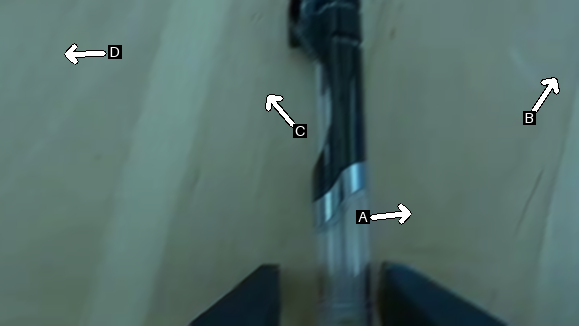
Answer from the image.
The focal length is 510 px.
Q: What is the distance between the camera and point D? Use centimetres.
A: 9.1 cm.
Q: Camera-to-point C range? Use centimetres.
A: 9.3 cm.
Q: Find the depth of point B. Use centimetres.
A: 9.8 cm.
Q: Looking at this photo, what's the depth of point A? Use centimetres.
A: 9.3 cm.
